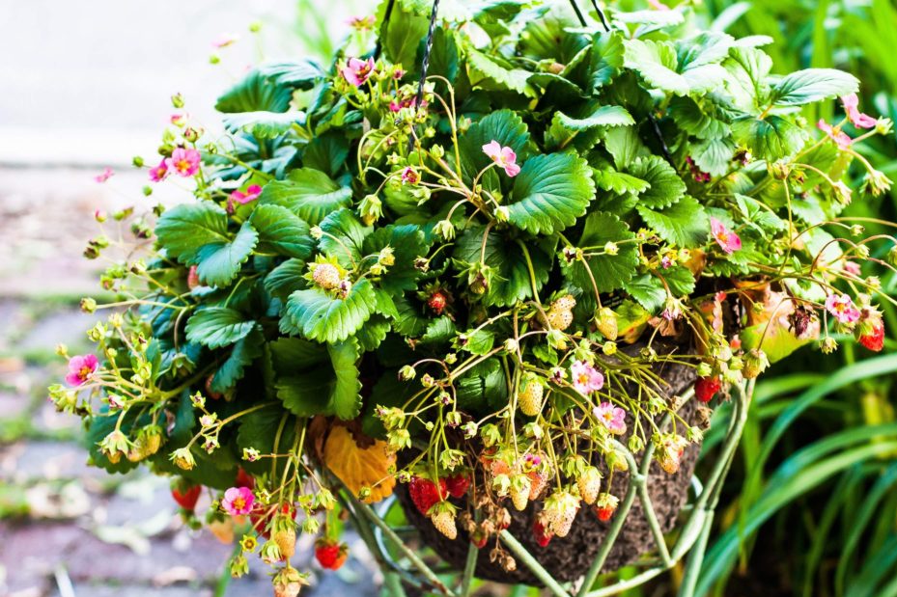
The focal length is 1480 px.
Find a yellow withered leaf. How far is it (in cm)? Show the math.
Pixel: (359, 463)
Edge pixels: (327, 437), (390, 492)
Size in the image = √((390 − 327)² + (492 − 437)²) = 84 px
True size ≈ 6.1 cm
Depth = focal length × true size ÷ size in the image = 1480 × 6.1 ÷ 84 = 107.5 cm
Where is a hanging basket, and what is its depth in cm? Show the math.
Pixel: (582, 541)
Edge pixels: (386, 577), (718, 494)
Size in the image = √((718 − 386)² + (577 − 494)²) = 342 px
True size ≈ 27.2 cm
Depth = focal length × true size ÷ size in the image = 1480 × 27.2 ÷ 342 = 117.7 cm
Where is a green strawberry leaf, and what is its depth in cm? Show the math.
Pixel: (502, 264)
Edge pixels: (460, 235), (540, 285)
Size in the image = √((540 − 460)² + (285 − 235)²) = 94 px
True size ≈ 6.6 cm
Depth = focal length × true size ÷ size in the image = 1480 × 6.6 ÷ 94 = 103.9 cm
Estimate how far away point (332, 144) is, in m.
1.13
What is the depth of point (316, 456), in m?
1.10
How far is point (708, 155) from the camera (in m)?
1.08
